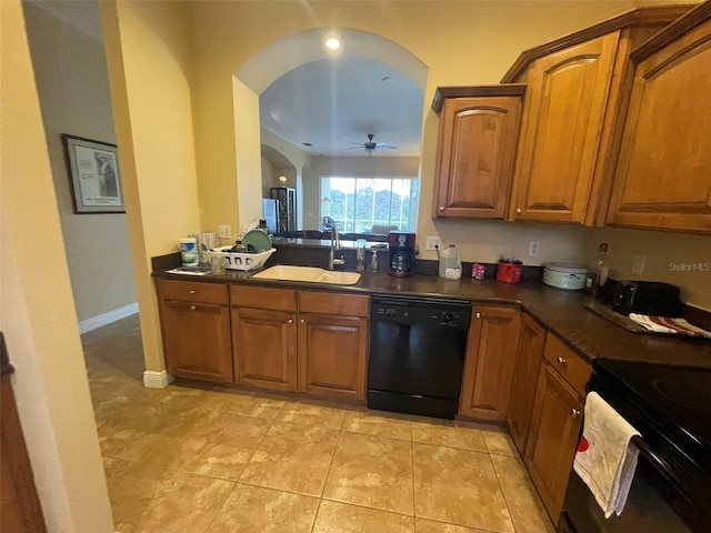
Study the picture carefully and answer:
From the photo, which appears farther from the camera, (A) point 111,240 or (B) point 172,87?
(A) point 111,240

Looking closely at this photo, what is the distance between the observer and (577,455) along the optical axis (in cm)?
106

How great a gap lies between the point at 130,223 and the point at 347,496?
2.10 m

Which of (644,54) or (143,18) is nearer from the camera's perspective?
(644,54)

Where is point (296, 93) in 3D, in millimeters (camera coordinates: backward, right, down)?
(-3844, -757, -2199)

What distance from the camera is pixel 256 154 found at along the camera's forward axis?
8.71ft

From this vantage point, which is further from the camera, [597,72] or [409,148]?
[409,148]

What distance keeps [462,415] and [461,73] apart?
227 cm

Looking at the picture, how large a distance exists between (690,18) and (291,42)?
2167 millimetres

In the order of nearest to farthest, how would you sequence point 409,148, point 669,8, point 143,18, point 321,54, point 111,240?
point 669,8 < point 143,18 < point 321,54 < point 111,240 < point 409,148

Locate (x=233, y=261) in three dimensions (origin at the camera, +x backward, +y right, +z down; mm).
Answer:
(-2221, -895, -37)

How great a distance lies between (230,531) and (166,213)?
193 cm

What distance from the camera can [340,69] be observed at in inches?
123

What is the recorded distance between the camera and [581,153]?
158 centimetres

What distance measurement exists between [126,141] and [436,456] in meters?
2.67

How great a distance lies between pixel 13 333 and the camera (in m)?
0.84

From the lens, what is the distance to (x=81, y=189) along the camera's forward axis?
3033 millimetres

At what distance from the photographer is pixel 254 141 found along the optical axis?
2615mm

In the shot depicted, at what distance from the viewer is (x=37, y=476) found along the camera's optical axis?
0.95m

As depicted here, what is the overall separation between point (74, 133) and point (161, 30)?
1.75 m

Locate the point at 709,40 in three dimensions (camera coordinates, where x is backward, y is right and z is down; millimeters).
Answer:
(-1097, 1285, -821)

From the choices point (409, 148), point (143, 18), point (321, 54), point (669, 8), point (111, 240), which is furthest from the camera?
point (409, 148)

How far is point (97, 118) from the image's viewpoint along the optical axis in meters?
3.14
